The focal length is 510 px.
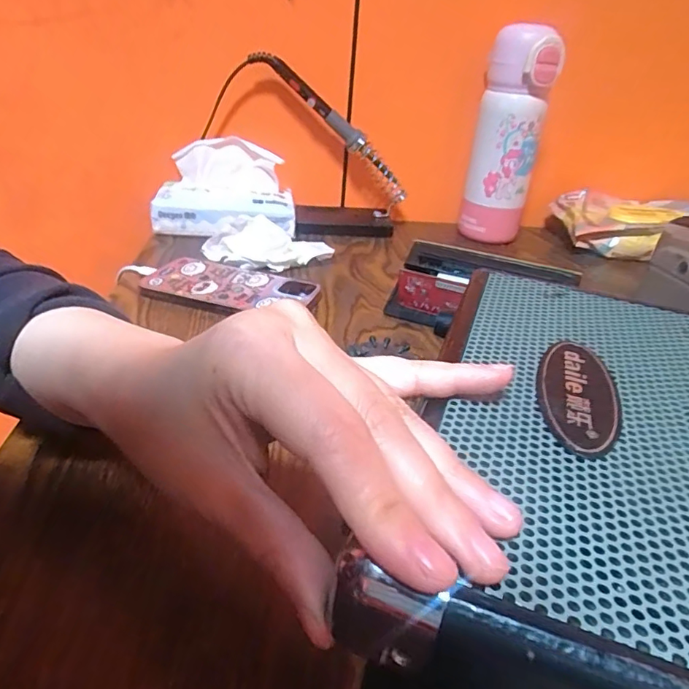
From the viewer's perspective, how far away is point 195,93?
2.138 feet

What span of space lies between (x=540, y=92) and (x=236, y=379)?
50.4 cm

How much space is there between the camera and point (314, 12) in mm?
576

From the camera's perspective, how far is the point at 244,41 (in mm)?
592

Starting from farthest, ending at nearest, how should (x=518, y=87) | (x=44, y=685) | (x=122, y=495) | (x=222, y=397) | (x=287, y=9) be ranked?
(x=287, y=9) → (x=518, y=87) → (x=122, y=495) → (x=44, y=685) → (x=222, y=397)

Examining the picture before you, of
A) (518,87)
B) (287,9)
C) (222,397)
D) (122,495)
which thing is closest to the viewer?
(222,397)

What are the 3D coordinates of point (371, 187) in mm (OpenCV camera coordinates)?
(32, -189, 622)

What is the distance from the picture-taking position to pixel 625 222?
553mm

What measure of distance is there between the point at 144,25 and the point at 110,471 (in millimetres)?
546

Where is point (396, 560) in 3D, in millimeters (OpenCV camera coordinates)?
(11, 46, 110)

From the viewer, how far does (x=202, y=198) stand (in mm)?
576

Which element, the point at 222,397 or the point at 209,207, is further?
the point at 209,207

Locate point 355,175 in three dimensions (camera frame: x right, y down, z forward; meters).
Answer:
(0.013, -0.204, 0.621)

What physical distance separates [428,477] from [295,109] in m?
0.56

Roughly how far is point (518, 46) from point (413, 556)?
51.6cm

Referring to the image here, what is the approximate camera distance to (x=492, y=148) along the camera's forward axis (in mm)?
544

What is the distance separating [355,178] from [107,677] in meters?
0.55

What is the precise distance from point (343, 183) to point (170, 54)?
253mm

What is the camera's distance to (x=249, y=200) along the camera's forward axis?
578 mm

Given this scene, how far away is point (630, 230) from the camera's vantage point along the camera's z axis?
54.7 cm

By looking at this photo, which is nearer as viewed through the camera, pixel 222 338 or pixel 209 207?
pixel 222 338

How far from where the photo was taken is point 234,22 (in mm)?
571

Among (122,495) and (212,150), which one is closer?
(122,495)
